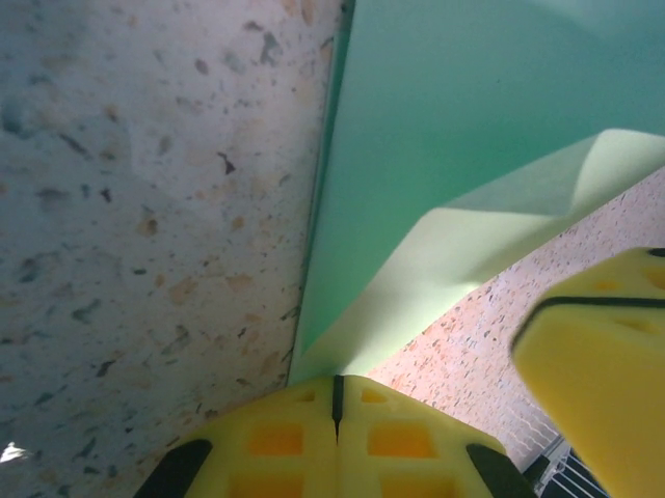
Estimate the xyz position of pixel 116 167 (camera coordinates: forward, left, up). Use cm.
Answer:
(4.5, 2.4, 0.9)

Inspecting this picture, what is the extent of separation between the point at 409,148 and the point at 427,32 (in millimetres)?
19

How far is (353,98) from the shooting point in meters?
0.061

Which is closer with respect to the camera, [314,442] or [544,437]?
[314,442]

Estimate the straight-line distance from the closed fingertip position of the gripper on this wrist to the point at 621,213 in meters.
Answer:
0.196

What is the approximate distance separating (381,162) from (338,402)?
0.044m

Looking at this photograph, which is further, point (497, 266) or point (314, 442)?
point (497, 266)

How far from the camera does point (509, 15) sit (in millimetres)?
72

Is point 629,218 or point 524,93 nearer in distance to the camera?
point 524,93

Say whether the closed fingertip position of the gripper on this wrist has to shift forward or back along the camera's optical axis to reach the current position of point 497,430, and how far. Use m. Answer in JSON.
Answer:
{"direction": "forward", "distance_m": 0.147}

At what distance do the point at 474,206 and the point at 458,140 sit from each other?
18 millimetres

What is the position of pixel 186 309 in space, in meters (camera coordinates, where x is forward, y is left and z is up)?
(0.059, 0.021, -0.009)

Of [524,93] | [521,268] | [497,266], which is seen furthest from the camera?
[521,268]

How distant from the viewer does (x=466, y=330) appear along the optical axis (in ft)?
0.444

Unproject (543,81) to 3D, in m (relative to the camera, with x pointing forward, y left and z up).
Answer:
(0.088, -0.046, 0.037)

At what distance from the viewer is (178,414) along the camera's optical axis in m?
0.067

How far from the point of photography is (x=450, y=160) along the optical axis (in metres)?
0.080

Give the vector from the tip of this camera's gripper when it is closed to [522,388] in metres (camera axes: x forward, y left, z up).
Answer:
(0.142, -0.110, -0.048)

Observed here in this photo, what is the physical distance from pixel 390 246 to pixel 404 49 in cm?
3.6

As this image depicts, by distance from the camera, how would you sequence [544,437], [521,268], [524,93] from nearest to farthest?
[524,93], [521,268], [544,437]

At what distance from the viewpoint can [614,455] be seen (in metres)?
0.064

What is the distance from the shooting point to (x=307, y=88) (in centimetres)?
5.6

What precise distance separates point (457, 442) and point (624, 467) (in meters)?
0.027

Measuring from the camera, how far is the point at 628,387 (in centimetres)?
6.2

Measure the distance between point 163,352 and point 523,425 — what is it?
1.017ft

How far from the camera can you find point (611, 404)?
64 mm

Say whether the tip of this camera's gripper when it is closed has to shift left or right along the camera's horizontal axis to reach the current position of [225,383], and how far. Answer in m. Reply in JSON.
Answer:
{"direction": "left", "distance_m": 0.020}
